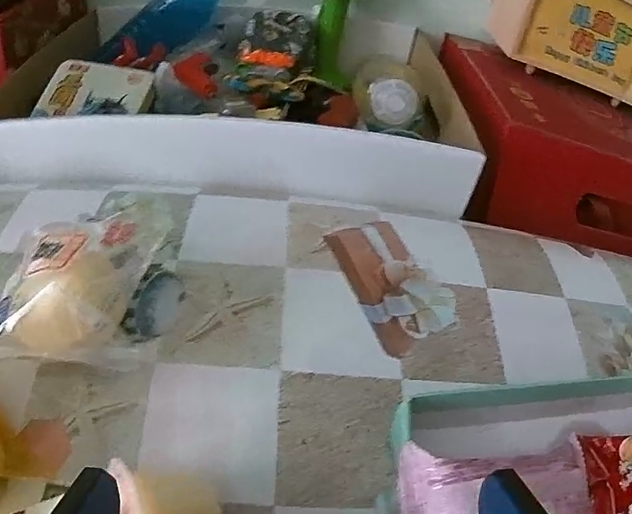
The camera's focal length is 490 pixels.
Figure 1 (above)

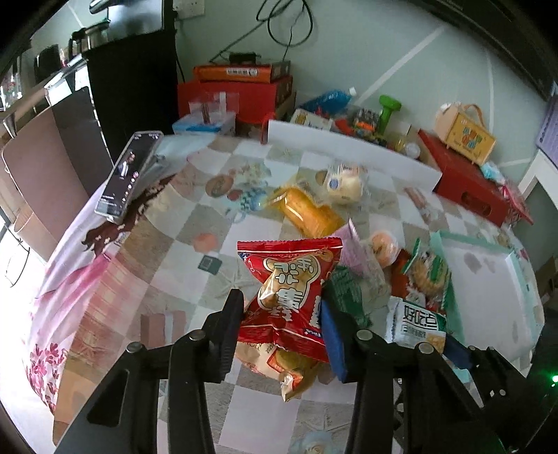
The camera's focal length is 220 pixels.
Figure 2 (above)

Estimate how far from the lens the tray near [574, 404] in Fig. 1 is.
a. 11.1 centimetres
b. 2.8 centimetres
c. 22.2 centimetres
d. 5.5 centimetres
c
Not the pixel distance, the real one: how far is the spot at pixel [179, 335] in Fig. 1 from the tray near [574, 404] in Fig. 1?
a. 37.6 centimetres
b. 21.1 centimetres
b
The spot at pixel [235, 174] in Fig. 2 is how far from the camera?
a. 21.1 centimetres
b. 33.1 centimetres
b
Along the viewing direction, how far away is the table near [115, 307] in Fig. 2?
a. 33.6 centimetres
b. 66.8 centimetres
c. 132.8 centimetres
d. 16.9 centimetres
d
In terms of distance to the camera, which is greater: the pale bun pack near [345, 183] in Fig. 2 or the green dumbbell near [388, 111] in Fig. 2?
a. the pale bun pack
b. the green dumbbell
b
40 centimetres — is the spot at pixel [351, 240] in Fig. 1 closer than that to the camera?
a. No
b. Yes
b
